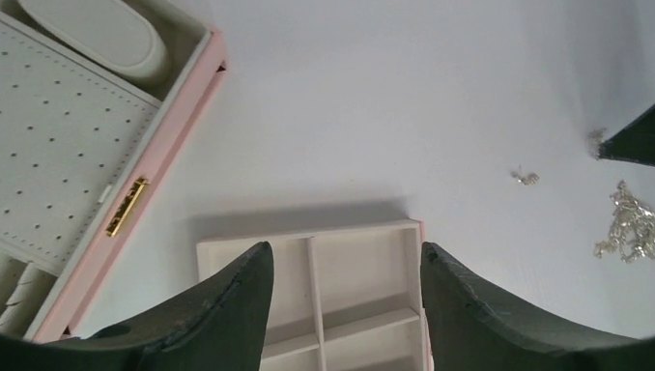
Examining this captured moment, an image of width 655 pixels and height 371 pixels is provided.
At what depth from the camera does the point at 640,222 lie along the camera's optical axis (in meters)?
0.383

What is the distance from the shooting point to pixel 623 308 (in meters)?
0.382

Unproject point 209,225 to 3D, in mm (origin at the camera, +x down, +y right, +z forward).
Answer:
(31, -90, 321)

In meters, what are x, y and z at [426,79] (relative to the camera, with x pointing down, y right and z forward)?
(-0.089, 0.083, 0.347)

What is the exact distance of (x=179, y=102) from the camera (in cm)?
24.8

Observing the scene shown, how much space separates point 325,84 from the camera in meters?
0.334

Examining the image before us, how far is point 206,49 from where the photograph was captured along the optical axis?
24.4cm

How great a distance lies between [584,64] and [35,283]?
0.453 m

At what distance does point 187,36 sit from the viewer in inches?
9.89

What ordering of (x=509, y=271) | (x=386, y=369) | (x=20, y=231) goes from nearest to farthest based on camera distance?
(x=20, y=231)
(x=386, y=369)
(x=509, y=271)

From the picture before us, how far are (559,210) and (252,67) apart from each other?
29.7 centimetres

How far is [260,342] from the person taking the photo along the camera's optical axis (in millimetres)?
127

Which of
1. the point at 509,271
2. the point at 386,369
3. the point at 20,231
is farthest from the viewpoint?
the point at 509,271

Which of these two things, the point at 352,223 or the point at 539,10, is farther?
the point at 539,10

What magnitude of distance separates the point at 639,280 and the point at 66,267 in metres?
0.476

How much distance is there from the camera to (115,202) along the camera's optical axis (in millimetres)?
236

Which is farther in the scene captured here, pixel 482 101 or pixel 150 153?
pixel 482 101

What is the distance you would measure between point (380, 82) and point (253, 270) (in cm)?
25.6

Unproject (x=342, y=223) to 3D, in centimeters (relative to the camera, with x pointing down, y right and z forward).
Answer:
(3.1, 1.3, 33.7)

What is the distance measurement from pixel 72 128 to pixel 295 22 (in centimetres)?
17.6

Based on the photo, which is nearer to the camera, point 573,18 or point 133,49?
point 133,49

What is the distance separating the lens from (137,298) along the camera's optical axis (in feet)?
1.027

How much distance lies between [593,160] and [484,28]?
0.161m
